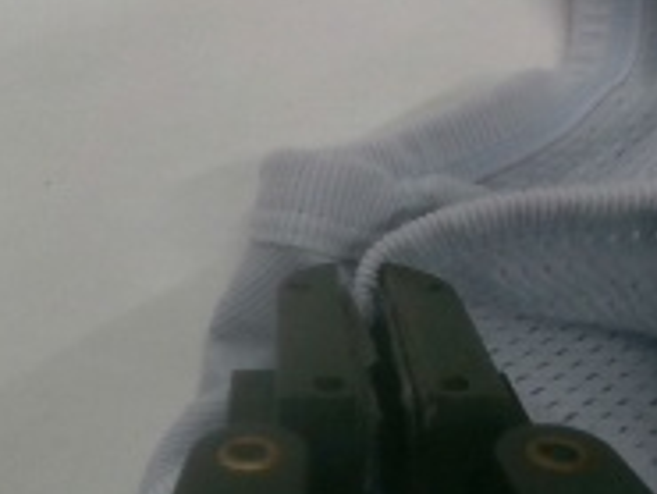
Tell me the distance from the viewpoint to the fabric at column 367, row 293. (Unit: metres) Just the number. 0.106
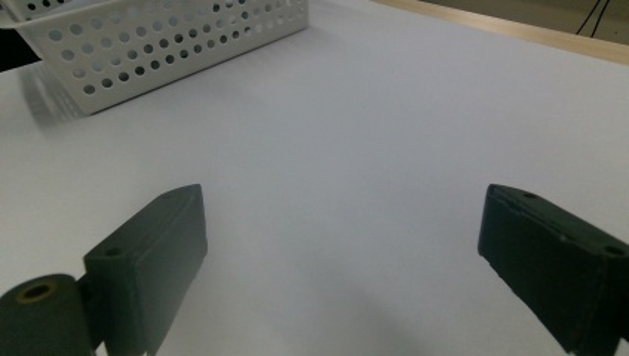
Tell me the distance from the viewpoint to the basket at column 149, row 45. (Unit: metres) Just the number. 0.292
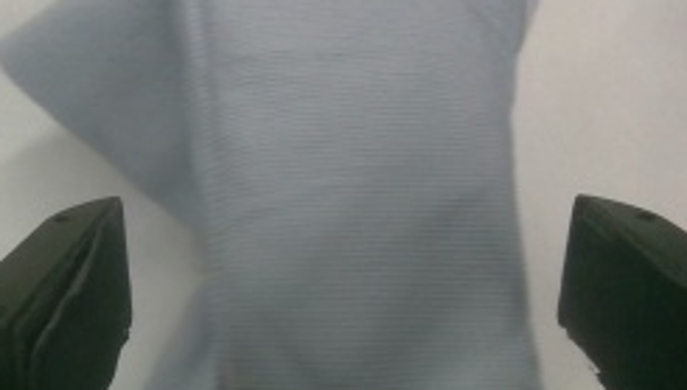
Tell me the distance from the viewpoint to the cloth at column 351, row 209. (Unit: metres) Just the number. 0.113
